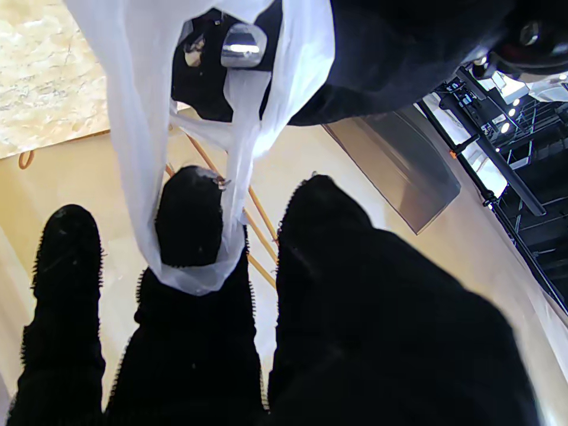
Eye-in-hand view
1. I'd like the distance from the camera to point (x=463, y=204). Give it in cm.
82.7 cm
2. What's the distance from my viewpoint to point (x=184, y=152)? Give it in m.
0.518 m
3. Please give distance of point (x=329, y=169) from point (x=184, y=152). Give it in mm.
284 mm
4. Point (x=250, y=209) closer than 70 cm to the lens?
yes
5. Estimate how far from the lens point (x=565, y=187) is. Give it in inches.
111.7 in
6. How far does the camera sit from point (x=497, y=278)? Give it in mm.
754 mm
